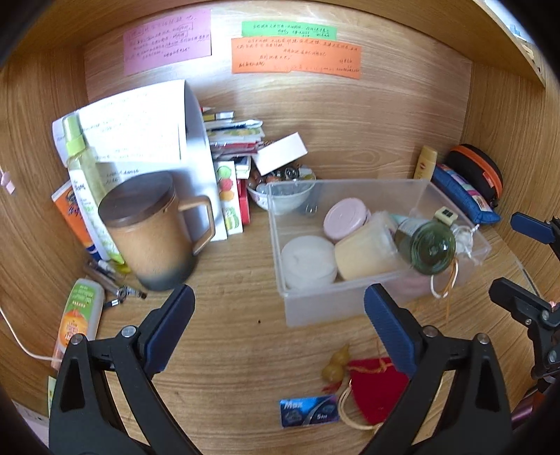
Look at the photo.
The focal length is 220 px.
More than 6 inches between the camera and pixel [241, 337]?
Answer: Yep.
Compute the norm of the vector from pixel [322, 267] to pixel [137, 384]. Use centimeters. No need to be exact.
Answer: 20 centimeters.
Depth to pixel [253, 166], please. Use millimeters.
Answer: 301 millimeters.
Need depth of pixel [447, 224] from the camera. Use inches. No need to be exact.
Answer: 7 inches.
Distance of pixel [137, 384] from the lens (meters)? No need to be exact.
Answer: 0.04 meters.
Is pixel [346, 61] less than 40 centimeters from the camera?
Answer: Yep.
